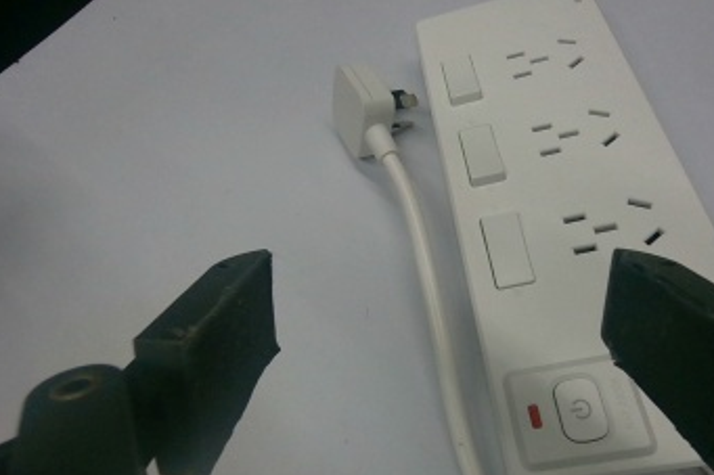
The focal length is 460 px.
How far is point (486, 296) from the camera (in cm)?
15.9
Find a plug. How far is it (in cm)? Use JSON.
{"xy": [369, 105], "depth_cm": 20.0}
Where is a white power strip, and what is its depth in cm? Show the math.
Position in the image: (568, 183)
Opposite edges: (462, 260), (702, 210)
Size in pixels = √((702 - 462)² + (260 - 210)²) = 245 px
Real size ≈ 8.4 cm
Distance = focal length · real size / size in pixels = 460 · 8.4 / 245 = 15.8 cm
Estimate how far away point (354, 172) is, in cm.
22.8
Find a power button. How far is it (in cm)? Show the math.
Position in the image: (578, 396)
Opposite edges: (573, 380), (589, 440)
Size in pixels = √((589 - 573)² + (440 - 380)²) = 62 px
Real size ≈ 1.7 cm
Distance = focal length · real size / size in pixels = 460 · 1.7 / 62 = 12.6 cm
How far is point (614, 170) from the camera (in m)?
0.170
